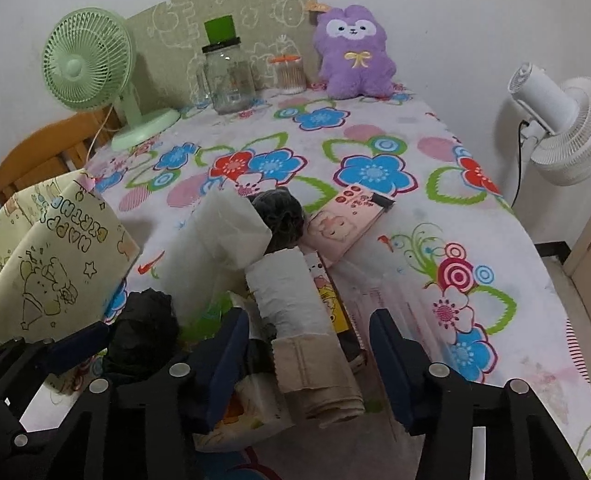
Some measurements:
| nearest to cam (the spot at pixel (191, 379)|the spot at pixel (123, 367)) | The spot at pixel (191, 379). |
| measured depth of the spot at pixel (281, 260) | 0.151 metres. |
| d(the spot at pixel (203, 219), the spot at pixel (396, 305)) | 0.134 metres. |
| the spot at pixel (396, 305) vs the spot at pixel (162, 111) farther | The spot at pixel (162, 111). |
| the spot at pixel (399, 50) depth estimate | 0.486 metres. |
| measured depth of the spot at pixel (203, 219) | 0.177 metres. |
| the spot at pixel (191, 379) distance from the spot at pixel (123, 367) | 0.077 metres. |
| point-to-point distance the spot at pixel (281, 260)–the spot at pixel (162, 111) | 0.583 metres. |
